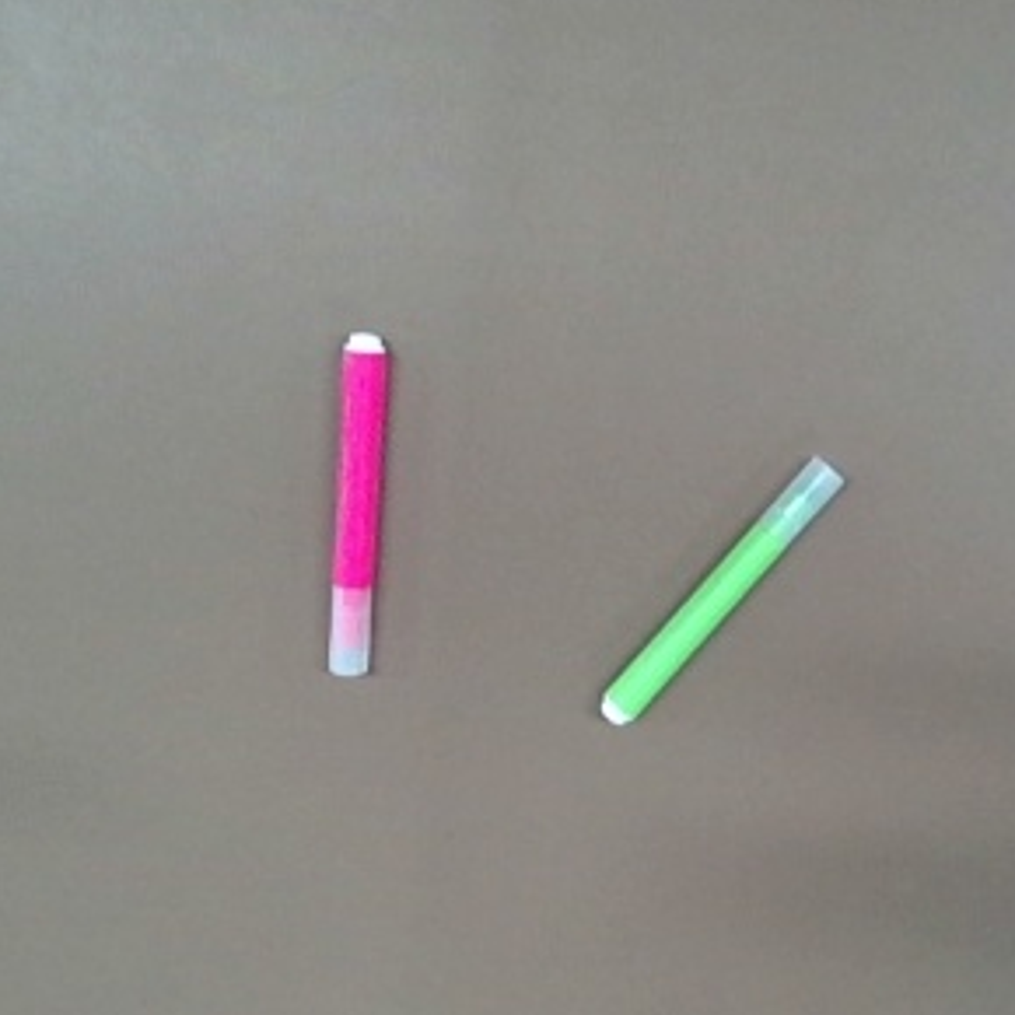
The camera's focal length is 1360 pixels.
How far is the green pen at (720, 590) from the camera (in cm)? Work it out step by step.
Physical span ≈ 13.4 cm
Opposite edges: (607, 719), (832, 465)
Apparent span = √((832 − 607)² + (719 − 465)²) = 339 px
Distance from the camera = focal length × physical span ÷ apparent span = 1360 × 13.4 ÷ 339 = 53.8 cm
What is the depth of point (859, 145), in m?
0.50
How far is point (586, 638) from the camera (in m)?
0.55
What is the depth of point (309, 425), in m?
0.53
